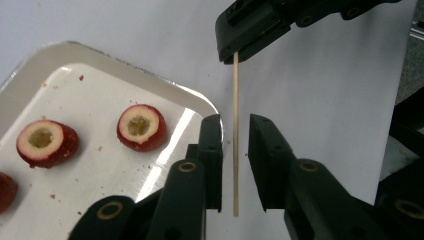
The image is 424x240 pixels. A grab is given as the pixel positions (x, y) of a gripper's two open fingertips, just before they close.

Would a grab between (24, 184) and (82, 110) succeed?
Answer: Yes

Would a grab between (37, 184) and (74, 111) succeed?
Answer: Yes

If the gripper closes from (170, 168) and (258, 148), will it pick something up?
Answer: No

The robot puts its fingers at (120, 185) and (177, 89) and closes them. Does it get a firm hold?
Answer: No

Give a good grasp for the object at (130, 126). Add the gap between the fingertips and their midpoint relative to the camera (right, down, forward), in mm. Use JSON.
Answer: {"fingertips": [[116, 159], [174, 106]], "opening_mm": 53, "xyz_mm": [-44, 9, 149]}

